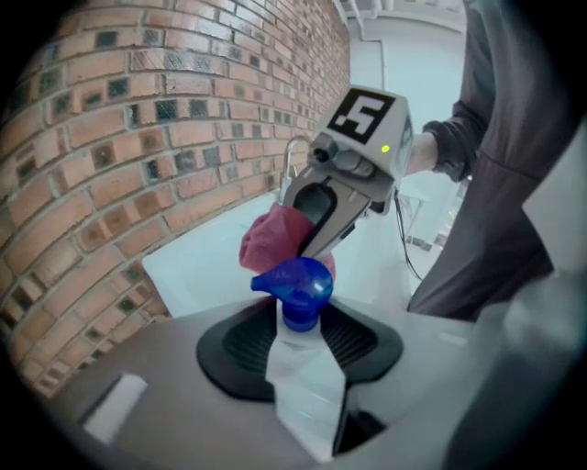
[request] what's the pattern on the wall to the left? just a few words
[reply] brick pattern with scattered dark bricks
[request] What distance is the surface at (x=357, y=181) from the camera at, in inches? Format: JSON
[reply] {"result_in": 4.9}
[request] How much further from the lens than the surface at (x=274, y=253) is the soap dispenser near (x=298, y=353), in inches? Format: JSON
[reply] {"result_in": 1.3}
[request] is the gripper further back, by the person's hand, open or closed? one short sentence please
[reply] it's closed on a piece of cloth.
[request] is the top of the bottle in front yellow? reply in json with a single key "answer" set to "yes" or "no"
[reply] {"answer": "no"}
